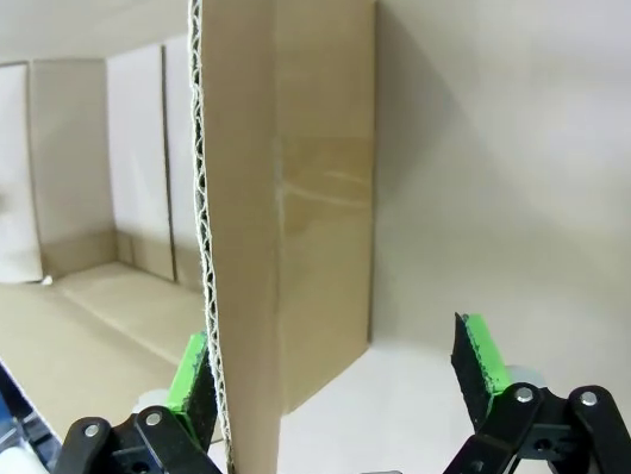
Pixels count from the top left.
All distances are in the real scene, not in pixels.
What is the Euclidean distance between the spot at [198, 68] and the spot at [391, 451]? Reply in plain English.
distance from the spot at [198, 68] to the spot at [391, 451] is roughly 0.327m
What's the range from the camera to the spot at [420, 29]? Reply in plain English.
As far as I can tell, the spot at [420, 29] is 0.240m from the camera.
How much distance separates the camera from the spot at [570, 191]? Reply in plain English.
As far as I can tell, the spot at [570, 191] is 0.211m from the camera.
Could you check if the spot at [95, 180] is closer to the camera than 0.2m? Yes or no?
no
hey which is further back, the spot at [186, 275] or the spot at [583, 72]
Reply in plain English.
Between the spot at [186, 275] and the spot at [583, 72], the more distant from the lens is the spot at [186, 275].
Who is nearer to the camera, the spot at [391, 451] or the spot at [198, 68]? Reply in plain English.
In the depth comparison of the spot at [391, 451] and the spot at [198, 68], the closer one is the spot at [198, 68].
